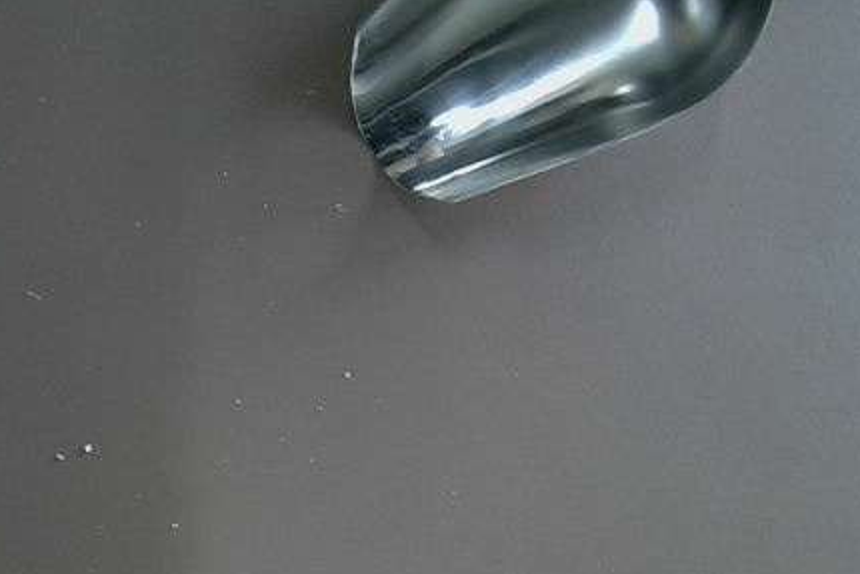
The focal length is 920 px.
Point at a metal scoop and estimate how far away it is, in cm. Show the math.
Position in the image: (561, 57)
Opposite edges: (351, 75), (733, 75)
Apparent size = 733 - 351 = 382 px
True size ≈ 13.2 cm
Depth = focal length · true size / apparent size = 920 · 13.2 / 382 = 31.8 cm
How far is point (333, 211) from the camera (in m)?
0.350
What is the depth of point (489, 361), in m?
0.358
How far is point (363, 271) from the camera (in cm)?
35.3
